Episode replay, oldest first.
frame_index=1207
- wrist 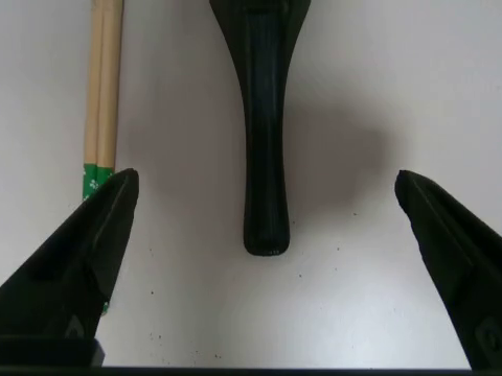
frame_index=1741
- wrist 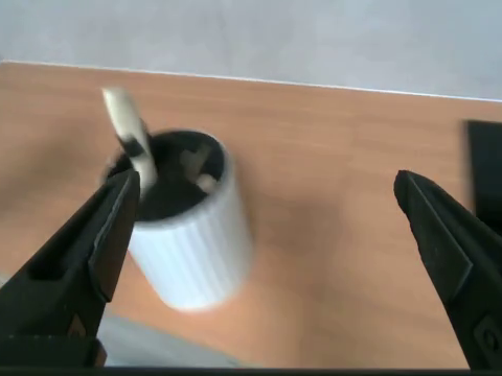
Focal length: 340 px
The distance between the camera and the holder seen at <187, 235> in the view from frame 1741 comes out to 0.36 meters.
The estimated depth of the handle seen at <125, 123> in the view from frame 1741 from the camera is 0.31 meters.
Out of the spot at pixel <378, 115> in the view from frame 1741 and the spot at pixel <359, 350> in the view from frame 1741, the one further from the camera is the spot at pixel <378, 115> in the view from frame 1741.
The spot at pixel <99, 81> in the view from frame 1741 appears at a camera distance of 0.91 meters.
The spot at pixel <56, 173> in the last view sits 0.70 meters from the camera.
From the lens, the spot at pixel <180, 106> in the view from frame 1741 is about 0.77 meters away.
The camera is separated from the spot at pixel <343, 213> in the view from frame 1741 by 0.53 meters.
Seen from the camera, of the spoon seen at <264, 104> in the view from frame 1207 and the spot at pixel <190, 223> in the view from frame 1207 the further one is the spot at pixel <190, 223> in the view from frame 1207.
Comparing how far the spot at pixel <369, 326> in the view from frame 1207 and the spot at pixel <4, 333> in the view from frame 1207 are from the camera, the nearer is the spot at pixel <4, 333> in the view from frame 1207.
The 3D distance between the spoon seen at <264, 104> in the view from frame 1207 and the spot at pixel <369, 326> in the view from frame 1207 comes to 0.13 meters.
